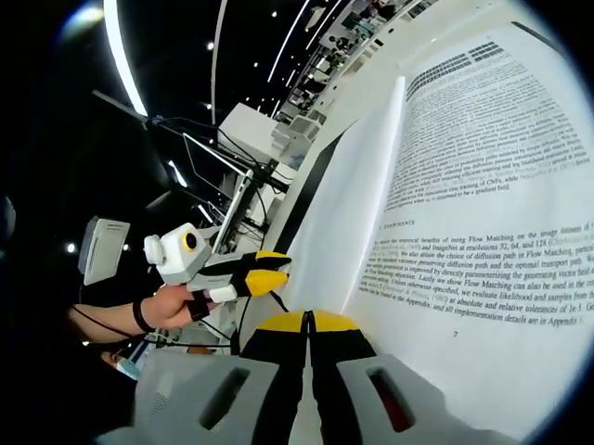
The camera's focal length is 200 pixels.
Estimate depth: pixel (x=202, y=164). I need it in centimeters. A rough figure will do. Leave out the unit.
60
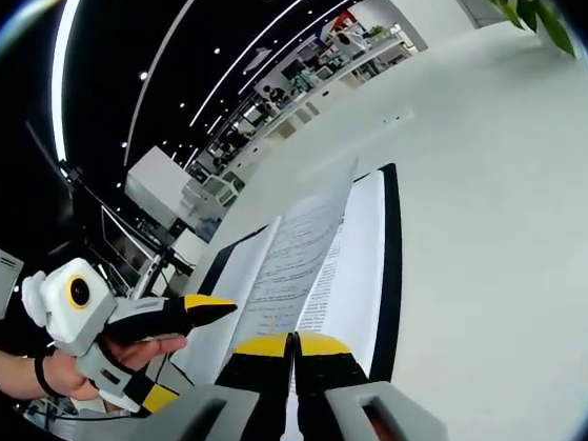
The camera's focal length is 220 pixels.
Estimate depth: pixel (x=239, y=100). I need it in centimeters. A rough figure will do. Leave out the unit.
513
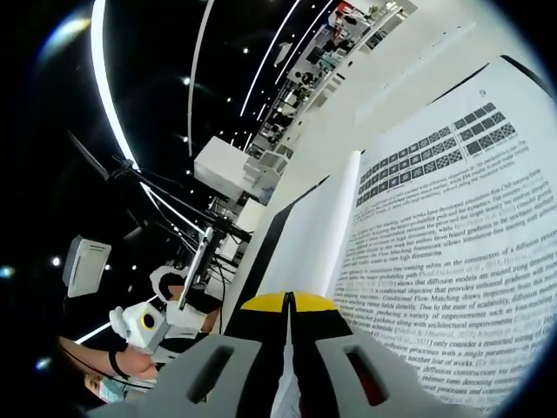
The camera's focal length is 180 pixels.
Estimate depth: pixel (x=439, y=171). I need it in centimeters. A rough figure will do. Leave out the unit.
7
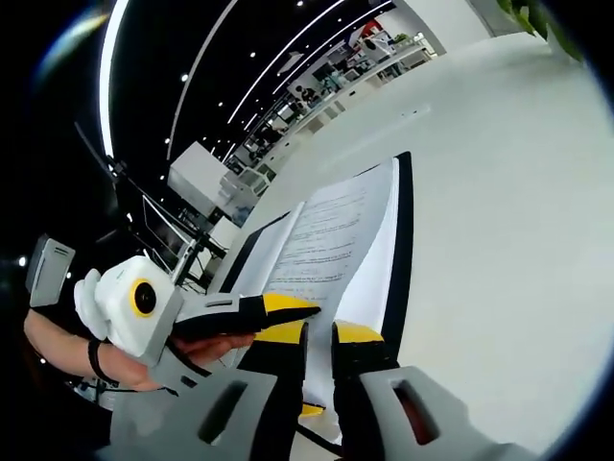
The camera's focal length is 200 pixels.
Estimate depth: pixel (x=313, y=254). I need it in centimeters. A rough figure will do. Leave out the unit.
23
